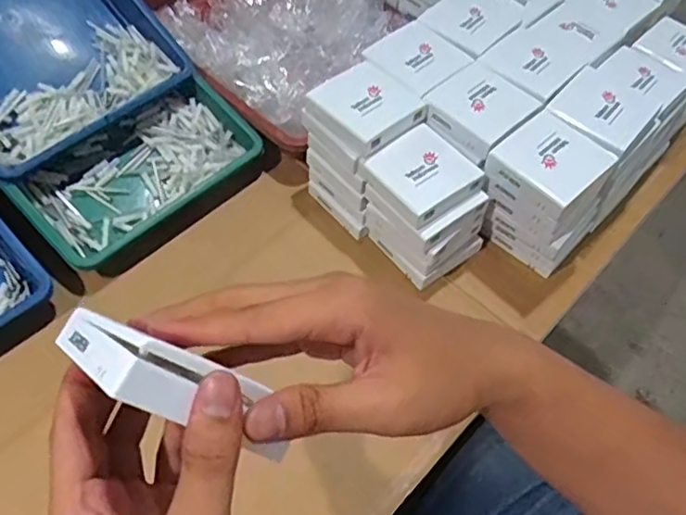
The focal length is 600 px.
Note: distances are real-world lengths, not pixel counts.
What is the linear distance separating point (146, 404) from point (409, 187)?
368 mm

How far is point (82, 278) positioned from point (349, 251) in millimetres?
268

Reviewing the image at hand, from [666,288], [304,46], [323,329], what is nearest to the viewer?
[323,329]

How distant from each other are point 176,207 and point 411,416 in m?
0.44

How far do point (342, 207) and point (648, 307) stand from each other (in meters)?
1.15

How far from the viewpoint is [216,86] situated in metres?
0.67

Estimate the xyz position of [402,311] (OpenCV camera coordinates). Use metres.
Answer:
(0.028, 0.025, 0.276)

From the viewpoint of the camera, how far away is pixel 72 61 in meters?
0.65

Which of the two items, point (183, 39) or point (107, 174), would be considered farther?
point (183, 39)

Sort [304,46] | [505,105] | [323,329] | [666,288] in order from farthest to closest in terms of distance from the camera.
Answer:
[666,288], [304,46], [505,105], [323,329]

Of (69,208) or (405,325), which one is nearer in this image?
(405,325)

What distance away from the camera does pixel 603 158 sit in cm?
54.8

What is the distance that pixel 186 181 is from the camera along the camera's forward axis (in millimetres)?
637

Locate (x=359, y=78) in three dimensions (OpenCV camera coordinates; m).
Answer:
(0.016, -0.177, 0.589)

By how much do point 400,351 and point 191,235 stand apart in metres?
0.41

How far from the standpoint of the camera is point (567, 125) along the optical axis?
22.28 inches

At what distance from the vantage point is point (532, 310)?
1.974ft

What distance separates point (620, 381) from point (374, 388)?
53.18 inches

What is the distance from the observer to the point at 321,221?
25.55 inches

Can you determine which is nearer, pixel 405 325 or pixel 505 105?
pixel 405 325

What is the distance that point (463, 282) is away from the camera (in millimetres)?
611

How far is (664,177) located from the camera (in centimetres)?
69.1

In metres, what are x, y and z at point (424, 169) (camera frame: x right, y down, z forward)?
(0.075, -0.081, 0.553)
